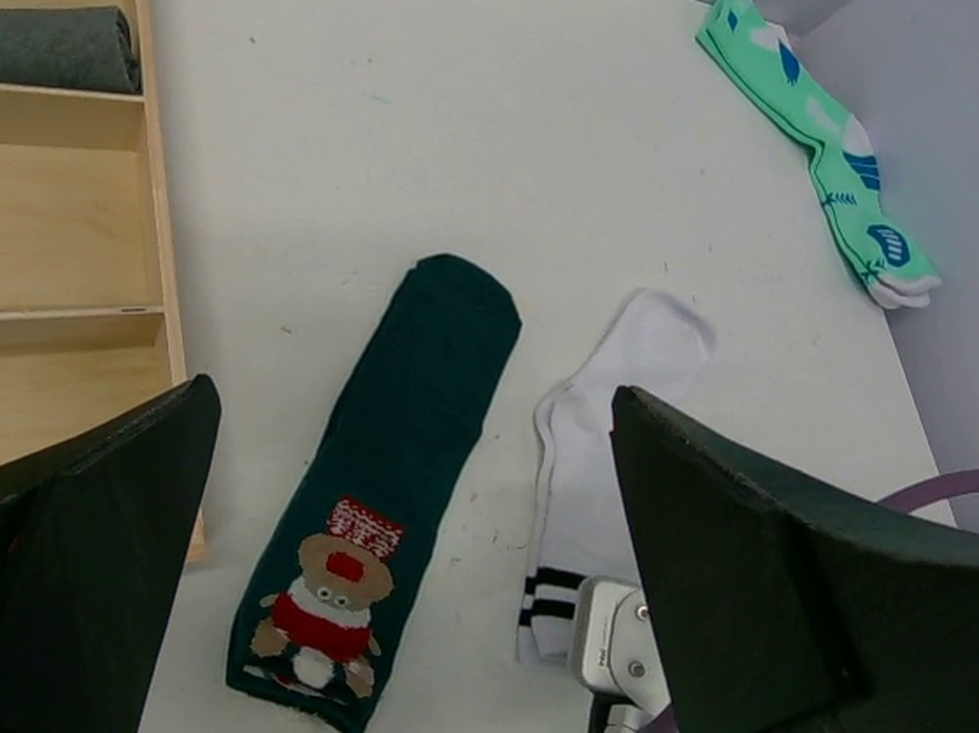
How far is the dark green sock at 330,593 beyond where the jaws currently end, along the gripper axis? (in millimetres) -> 31
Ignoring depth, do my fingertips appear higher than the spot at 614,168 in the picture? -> No.
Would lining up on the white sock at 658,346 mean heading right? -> Yes.
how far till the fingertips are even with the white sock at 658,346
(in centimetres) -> 22.9
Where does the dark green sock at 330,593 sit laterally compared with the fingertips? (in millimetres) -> 50 left
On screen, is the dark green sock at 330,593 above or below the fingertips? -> Below.
